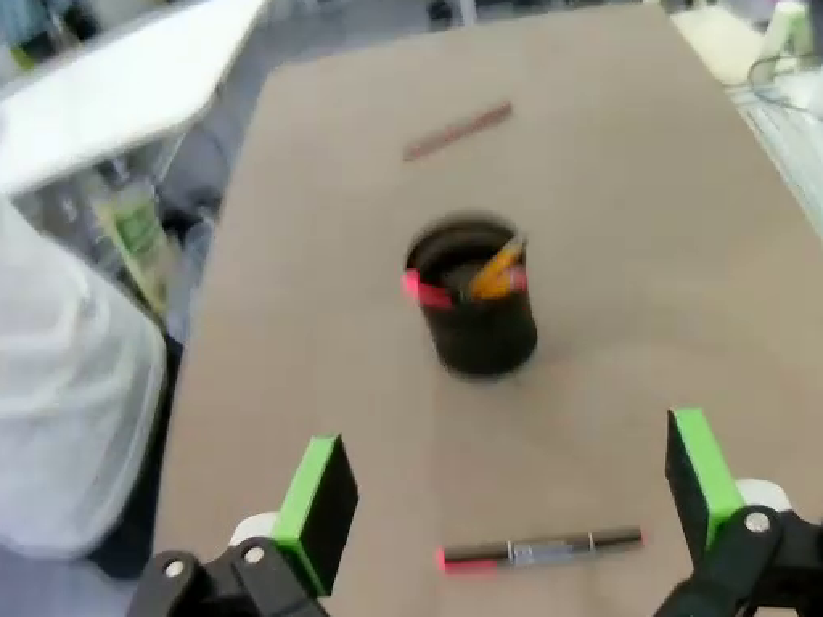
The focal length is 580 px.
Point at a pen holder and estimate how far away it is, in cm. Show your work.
Position in the image: (484, 338)
Edge pixels: (451, 217), (486, 377)
Apparent span = √((486 − 451)² + (377 − 217)²) = 164 px
Actual span ≈ 12.2 cm
Depth = focal length × actual span / apparent span = 580 × 12.2 / 164 = 43.1 cm
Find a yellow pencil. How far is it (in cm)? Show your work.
Position in the image: (487, 285)
Edge pixels: (475, 298), (523, 250)
Apparent span = √((523 − 475)² + (298 − 250)²) = 68 px
Actual span ≈ 4.3 cm
Depth = focal length × actual span / apparent span = 580 × 4.3 / 68 = 36.7 cm
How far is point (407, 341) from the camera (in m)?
0.473
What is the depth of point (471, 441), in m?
0.412
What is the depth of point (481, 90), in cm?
69.2
